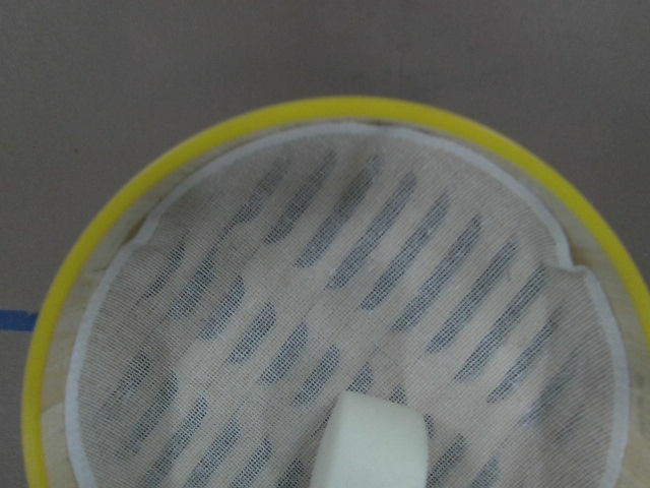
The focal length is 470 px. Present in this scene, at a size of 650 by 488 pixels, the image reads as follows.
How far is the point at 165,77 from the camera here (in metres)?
0.22

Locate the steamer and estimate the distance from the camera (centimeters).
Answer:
(304, 107), 15.2 centimeters

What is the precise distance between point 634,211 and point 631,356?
74 mm

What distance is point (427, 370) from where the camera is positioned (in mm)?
190

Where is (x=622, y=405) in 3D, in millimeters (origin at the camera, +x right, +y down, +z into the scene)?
(108, 58, 171)

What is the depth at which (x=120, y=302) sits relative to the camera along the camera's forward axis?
18.8cm

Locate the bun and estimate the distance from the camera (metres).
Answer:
(368, 441), 0.149 metres

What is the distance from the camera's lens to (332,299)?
19.1cm

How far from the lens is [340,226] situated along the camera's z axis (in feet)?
0.62

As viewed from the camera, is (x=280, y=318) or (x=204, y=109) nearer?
(x=280, y=318)

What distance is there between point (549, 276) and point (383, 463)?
9.7 cm

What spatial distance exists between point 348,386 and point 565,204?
10.6 centimetres

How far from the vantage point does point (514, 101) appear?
0.21m

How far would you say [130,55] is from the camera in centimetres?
21.7

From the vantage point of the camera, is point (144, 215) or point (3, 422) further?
point (3, 422)

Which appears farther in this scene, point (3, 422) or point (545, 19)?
point (3, 422)

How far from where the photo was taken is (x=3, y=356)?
22.7 centimetres

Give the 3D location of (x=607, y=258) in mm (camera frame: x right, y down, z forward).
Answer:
(91, 4, 152)

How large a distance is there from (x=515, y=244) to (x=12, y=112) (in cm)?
23.3
